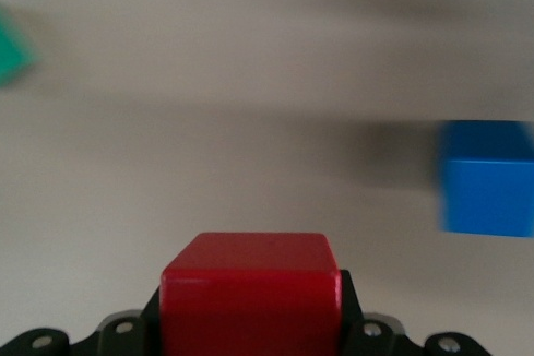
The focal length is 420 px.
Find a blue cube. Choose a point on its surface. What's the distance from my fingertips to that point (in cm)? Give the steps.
Where the fingertips would meet: at (262, 291), depth ≈ 16.4 cm
Blue cube: at (495, 177), depth ≈ 21.8 cm
Ahead = object depth - fingertip depth = 21.8 - 16.4 = 5.4 cm
Right of the fingertips ≈ 11.7 cm
Down from the fingertips ≈ -3.9 cm
Distance = √(ahead² + right² + down²) = √(5.4² + 11.7² + (-3.9)²) = 13.5 cm
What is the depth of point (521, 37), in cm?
23.1
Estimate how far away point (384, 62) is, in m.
0.255
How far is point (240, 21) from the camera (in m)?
0.265
